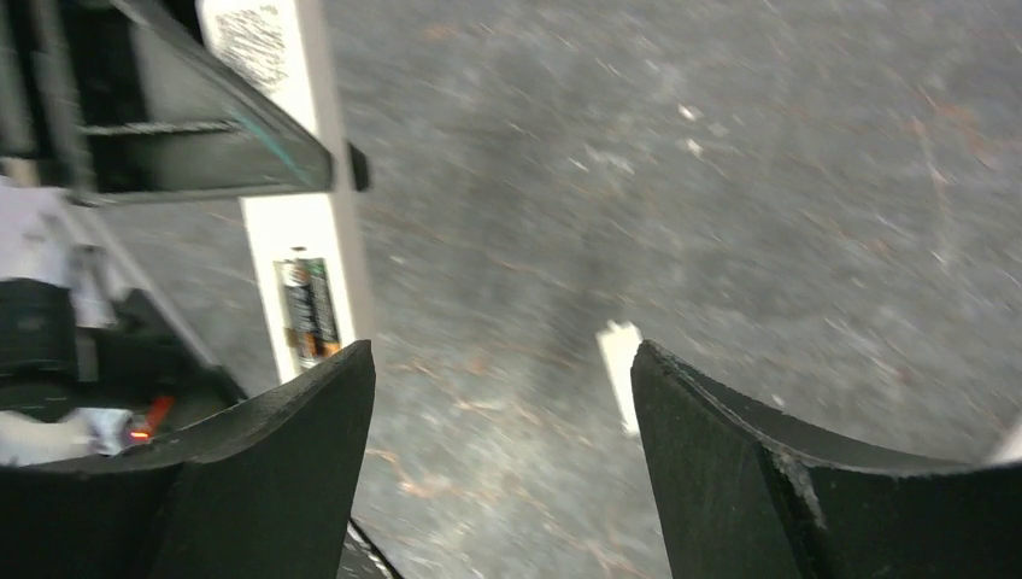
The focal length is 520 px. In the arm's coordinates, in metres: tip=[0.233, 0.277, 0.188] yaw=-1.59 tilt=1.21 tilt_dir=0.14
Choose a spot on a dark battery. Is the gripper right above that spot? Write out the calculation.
Dark battery: at (292, 270)
Spot straight below the gripper: (619, 401)
Offset right in the picture ~ -0.084 m
Offset up in the picture ~ 0.034 m
Picture right, in the arm's axes = (cos(yaw), sin(yaw)) = (cos(-1.59), sin(-1.59)) = (-0.019, -1.000)
Picture up, in the arm's axes = (-sin(yaw), cos(yaw)) = (1.000, -0.019)
Move = offset right * picture right + offset up * picture up = -0.084 * (-0.019, -1.000) + 0.034 * (1.000, -0.019) = (0.036, 0.083) m
New position = tip + move = (0.233, 0.277) + (0.036, 0.083) = (0.269, 0.360) m
Distance to move = sqrt(0.036**2 + 0.083**2) = 0.090 m
Lined up (within 0.02 m)? 0.090 >= 0.02, so no
